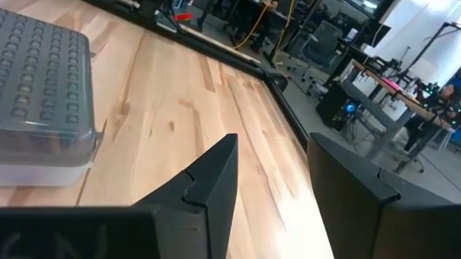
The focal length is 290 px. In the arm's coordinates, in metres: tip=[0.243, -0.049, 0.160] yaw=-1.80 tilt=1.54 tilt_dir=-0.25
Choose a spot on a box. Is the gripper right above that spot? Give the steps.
Box: pixel (26, 101)
Going straight down, the gripper lands: below the picture
Error right in the picture ≈ -0.157 m
Error up in the picture ≈ 0.116 m
Picture right, in the arm's axes = (cos(yaw), sin(yaw)) = (cos(-1.80), sin(-1.80)) = (-0.227, -0.974)
Picture up, in the arm's axes = (-sin(yaw), cos(yaw)) = (0.974, -0.227)
Move = error right × picture right + error up × picture up = -0.157 × (-0.227, -0.974) + 0.116 × (0.974, -0.227) = (0.149, 0.127) m
Goal = tip + move = (0.243, -0.049) + (0.149, 0.127) = (0.392, 0.078) m
Distance to move = √(0.149² + 0.127²) = 0.196 m
Lined up (within 0.02 m)? 0.196 ≥ 0.02, so no
